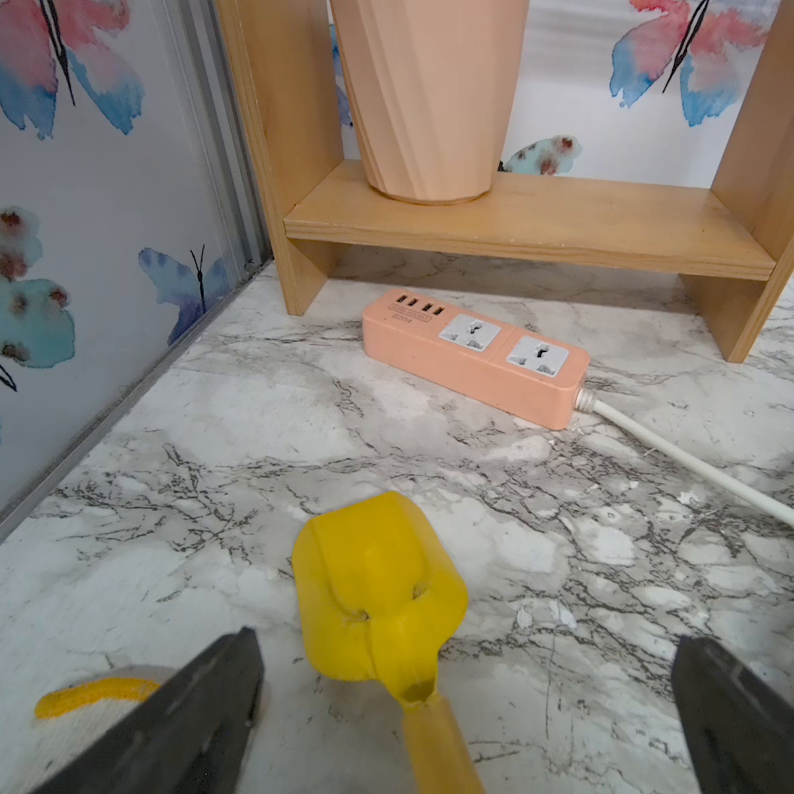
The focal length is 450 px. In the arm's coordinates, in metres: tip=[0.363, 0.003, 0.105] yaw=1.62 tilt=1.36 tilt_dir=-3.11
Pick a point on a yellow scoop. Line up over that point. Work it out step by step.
Yellow scoop: at (380, 588)
Spot straight below the gripper: (452, 762)
Gap right in the picture ≈ -0.029 m
Gap up in the picture ≈ 0.055 m
Picture right, in the arm's axes = (cos(yaw), sin(yaw)) = (cos(1.62), sin(1.62)) = (-0.049, 0.999)
Picture up, in the arm's axes = (-sin(yaw), cos(yaw)) = (-0.999, -0.049)
Move = gap right × picture right + gap up × picture up = -0.029 × (-0.049, 0.999) + 0.055 × (-0.999, -0.049) = (-0.054, -0.032) m
Goal = tip + move = (0.363, 0.003) + (-0.054, -0.032) = (0.309, -0.029) m
Distance to move = √((-0.054)² + (-0.032)²) = 0.063 m
Lined up already (within 0.02 m)? 0.063 ≥ 0.02, so no
